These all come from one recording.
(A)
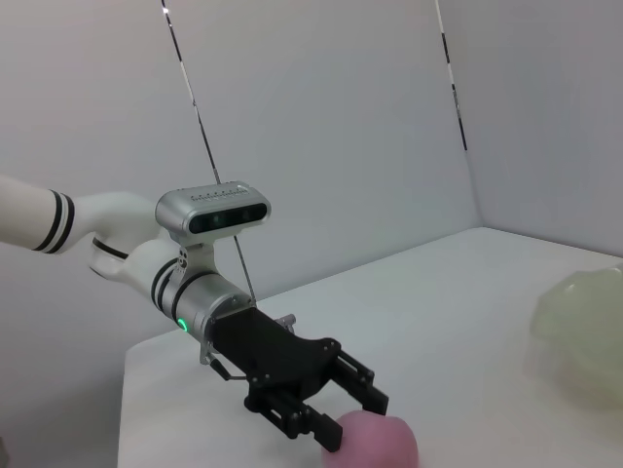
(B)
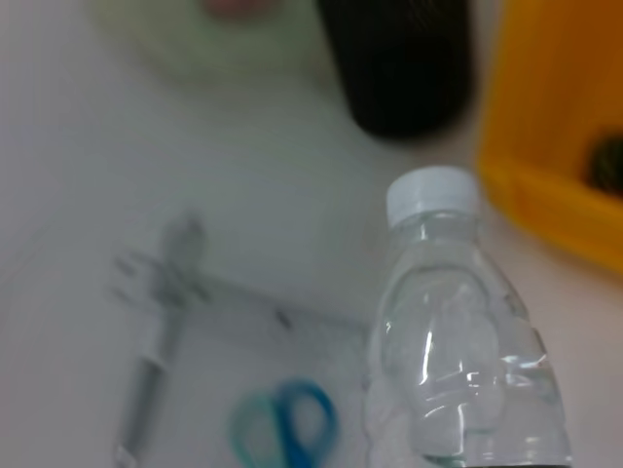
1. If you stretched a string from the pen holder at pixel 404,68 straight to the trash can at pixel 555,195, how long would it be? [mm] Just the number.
102
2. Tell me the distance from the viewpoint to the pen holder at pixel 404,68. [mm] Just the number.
298
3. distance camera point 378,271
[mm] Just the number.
321
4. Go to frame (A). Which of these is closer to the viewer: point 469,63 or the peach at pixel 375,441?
peach at pixel 375,441
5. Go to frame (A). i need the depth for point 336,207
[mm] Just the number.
940
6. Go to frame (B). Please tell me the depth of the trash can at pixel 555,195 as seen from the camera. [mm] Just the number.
244
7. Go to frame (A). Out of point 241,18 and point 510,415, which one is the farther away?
point 241,18
